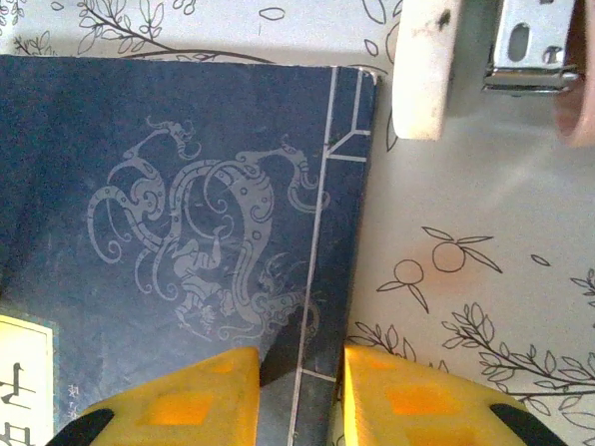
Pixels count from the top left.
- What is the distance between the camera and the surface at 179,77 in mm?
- 93 mm
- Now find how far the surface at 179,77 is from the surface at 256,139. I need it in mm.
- 25 mm
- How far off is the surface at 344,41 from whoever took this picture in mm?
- 86 mm
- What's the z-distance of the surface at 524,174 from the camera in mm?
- 75 mm
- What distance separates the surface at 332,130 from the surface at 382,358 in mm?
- 49 mm
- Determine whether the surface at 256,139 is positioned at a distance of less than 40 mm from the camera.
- no
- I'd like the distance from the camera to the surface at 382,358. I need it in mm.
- 81 mm
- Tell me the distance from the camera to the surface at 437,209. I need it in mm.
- 82 mm
